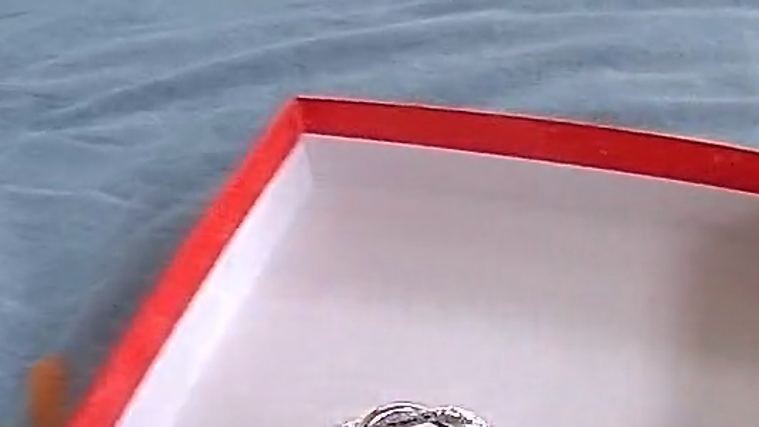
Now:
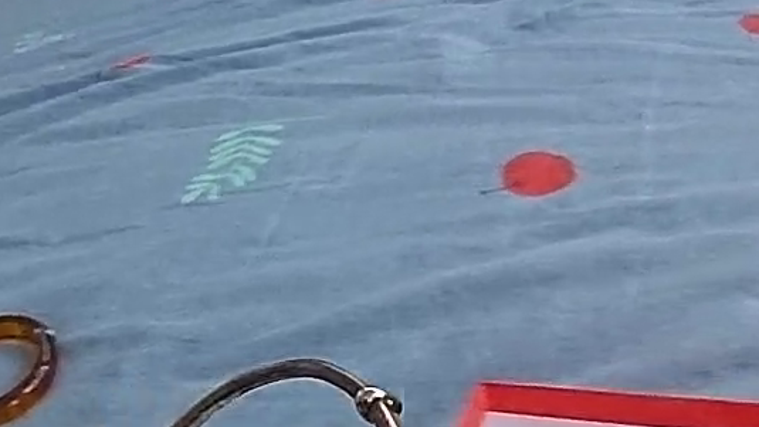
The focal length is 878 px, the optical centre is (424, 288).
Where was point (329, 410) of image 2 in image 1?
[164, 151]
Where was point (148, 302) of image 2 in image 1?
[20, 69]
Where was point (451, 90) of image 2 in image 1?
out of view
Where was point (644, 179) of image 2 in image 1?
out of view
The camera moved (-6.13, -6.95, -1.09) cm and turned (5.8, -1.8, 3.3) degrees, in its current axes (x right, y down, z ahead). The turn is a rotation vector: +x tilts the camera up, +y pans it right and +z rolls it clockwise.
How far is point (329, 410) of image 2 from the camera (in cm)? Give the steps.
Same point in image 1: (164, 151)
Lens distortion: too large to triangulate
Estimated depth: about 37.8 cm
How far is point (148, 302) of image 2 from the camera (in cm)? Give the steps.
Same point in image 1: (20, 69)
Lens distortion: too large to triangulate
Estimated depth: about 45.1 cm
